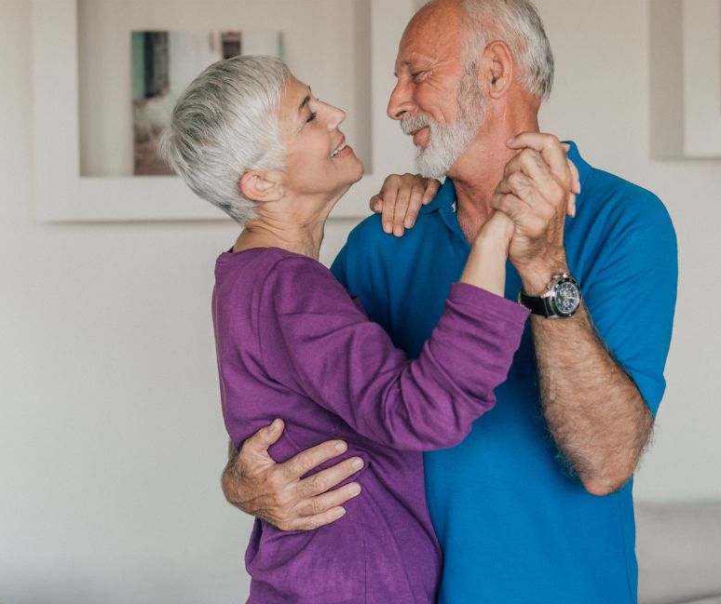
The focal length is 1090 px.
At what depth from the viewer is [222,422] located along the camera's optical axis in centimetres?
293

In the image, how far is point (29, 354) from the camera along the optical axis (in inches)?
112

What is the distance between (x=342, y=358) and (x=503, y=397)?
0.35 m

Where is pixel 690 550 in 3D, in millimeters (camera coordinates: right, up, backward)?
(885, -666, -2947)

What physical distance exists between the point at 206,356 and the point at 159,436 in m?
0.25

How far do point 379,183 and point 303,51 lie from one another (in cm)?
49

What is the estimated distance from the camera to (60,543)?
114 inches

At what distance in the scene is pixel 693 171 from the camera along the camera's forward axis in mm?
3143

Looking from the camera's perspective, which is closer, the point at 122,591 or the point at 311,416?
the point at 311,416

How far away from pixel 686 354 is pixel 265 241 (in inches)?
77.7

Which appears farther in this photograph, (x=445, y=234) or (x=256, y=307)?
(x=445, y=234)

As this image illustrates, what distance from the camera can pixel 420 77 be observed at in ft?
5.71

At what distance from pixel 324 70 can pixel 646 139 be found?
940mm

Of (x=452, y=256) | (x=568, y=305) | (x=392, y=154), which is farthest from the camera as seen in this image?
(x=392, y=154)

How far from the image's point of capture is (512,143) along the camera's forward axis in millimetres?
1288

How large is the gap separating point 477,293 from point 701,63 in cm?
197

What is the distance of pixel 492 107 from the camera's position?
5.61 feet

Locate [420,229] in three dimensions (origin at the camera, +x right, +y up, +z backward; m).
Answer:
(0.10, 0.12, -1.80)

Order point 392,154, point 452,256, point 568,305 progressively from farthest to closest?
point 392,154, point 452,256, point 568,305

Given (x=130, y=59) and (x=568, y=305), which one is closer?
(x=568, y=305)

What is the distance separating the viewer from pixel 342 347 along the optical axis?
1310 millimetres

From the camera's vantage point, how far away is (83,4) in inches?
114

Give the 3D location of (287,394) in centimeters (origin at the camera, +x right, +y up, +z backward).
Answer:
(-10, -12, -146)
